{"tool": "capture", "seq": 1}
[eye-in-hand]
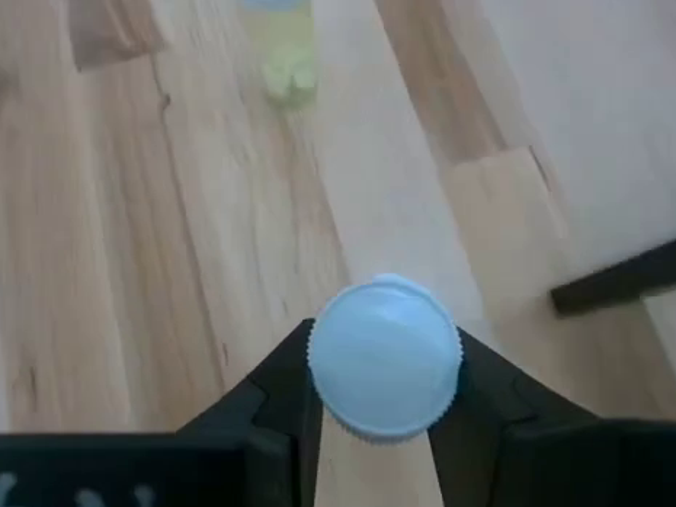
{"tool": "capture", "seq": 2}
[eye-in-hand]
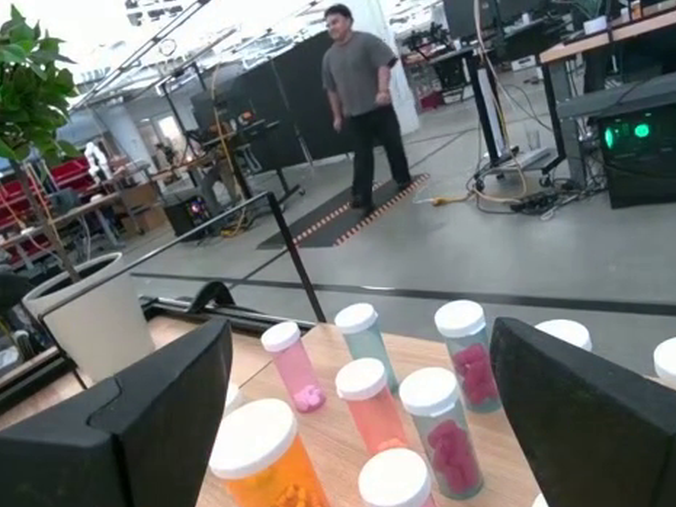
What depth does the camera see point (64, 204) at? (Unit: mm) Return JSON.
{"answer_mm": 4671}
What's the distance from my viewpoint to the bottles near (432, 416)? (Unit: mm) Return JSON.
{"answer_mm": 209}
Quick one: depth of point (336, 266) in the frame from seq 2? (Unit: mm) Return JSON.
{"answer_mm": 3067}
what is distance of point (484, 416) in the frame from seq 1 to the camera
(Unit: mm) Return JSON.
{"answer_mm": 68}
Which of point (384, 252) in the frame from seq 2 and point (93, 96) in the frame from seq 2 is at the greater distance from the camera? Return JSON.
{"answer": "point (93, 96) in the frame from seq 2"}
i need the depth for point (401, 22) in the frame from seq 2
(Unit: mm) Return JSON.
{"answer_mm": 5151}
